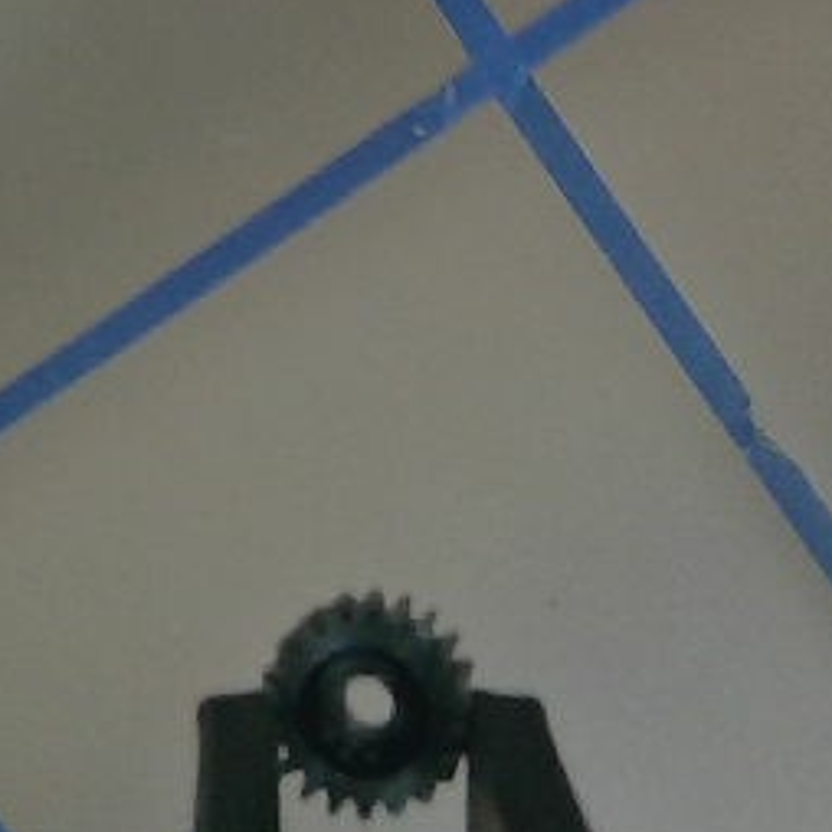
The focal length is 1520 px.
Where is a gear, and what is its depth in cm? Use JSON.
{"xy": [365, 682], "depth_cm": 17.3}
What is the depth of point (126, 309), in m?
0.398
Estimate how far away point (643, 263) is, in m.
0.384
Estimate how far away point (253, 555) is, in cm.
41.0
